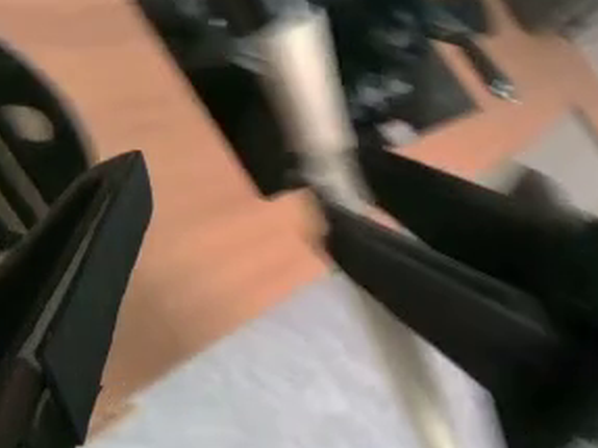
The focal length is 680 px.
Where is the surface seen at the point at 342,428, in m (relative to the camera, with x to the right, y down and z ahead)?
(0.121, 0.548, 1.826)

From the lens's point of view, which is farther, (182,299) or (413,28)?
(413,28)

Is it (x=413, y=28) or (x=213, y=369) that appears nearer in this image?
(x=413, y=28)

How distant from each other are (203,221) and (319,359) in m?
1.30

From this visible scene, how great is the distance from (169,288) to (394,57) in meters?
0.58

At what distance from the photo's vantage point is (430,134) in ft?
3.56

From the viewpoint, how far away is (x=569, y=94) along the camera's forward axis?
1740 mm

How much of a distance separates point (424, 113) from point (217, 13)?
0.44m

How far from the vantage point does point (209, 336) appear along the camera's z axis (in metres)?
0.55

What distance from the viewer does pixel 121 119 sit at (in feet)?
2.00

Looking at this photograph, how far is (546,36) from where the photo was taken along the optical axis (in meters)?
1.80

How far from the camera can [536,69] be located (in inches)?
64.50

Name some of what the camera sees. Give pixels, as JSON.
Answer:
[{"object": "blurred handle", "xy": [296, 90]}]

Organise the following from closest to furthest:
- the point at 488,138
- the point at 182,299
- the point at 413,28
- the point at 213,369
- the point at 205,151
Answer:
the point at 182,299 → the point at 205,151 → the point at 413,28 → the point at 488,138 → the point at 213,369

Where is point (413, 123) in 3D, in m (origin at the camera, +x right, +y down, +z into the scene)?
(0.184, -0.159, 1.059)

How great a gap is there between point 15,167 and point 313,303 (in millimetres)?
1644

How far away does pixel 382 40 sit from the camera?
98.1 cm

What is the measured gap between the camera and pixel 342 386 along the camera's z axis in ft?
6.18
